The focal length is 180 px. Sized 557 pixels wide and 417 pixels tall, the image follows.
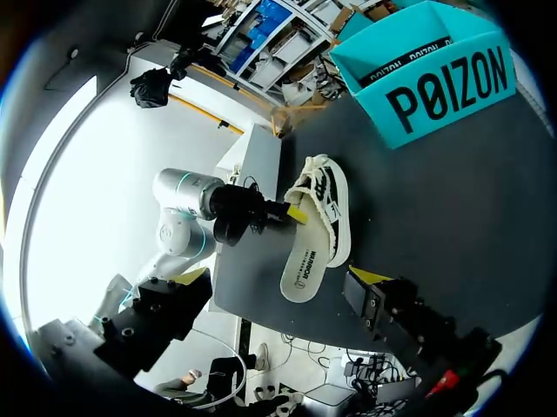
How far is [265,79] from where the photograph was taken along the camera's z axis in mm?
1911

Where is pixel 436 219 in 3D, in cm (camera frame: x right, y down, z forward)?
(24.4, 1.9, 20.6)

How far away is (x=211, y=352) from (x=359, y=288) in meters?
1.954

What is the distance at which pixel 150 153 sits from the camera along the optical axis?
1411 millimetres

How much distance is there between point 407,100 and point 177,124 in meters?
2.117

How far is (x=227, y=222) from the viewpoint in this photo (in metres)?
0.310

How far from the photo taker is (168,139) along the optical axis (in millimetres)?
1560

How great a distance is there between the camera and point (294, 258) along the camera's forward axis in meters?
0.286

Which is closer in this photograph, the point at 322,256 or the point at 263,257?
the point at 322,256

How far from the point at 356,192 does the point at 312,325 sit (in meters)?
0.291

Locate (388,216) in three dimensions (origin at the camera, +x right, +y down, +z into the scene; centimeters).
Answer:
(19.2, 1.7, 28.1)

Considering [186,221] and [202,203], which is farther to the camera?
[186,221]

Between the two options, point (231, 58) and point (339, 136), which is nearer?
point (339, 136)

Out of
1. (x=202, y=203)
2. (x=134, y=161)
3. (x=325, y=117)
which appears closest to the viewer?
(x=202, y=203)

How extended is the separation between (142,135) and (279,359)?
245.5 centimetres

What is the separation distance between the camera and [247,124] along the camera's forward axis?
2335 mm

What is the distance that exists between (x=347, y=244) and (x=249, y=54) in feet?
7.651

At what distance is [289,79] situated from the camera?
214.6 cm

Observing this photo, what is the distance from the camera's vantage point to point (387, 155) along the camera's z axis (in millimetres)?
318

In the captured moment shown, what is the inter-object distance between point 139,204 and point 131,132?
0.782 metres

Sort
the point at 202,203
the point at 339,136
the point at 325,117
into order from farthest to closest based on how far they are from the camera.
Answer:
the point at 325,117, the point at 339,136, the point at 202,203

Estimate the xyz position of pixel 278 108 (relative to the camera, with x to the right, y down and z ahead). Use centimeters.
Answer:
(-0.8, -133.7, 221.6)

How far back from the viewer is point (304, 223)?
31.9 centimetres
